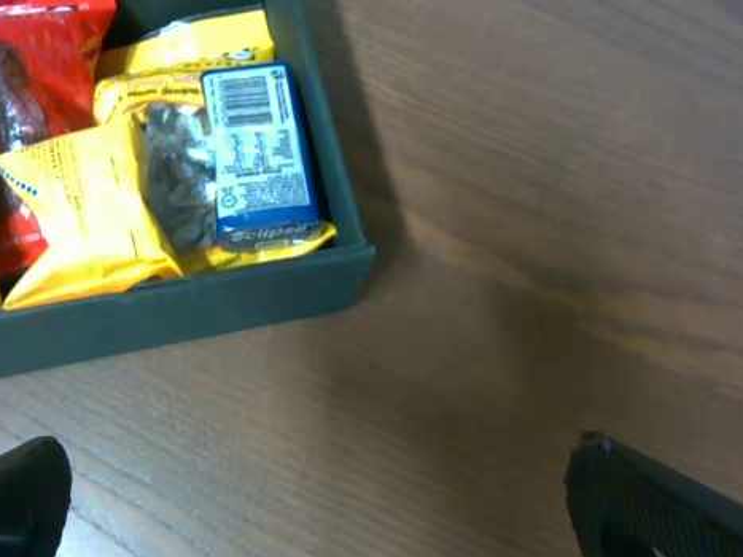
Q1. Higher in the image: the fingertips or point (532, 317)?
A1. point (532, 317)

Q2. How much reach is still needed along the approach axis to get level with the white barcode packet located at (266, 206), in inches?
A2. ~4.4 in

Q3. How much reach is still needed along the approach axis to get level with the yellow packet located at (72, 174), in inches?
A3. ~4.2 in

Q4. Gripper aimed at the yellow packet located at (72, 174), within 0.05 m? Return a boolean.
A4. false

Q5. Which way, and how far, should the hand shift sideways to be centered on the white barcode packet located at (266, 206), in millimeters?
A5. 18 mm left

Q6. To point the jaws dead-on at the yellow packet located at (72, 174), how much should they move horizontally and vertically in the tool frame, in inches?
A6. 3.3 in left, 1.2 in up

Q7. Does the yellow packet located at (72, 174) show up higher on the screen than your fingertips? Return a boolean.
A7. true

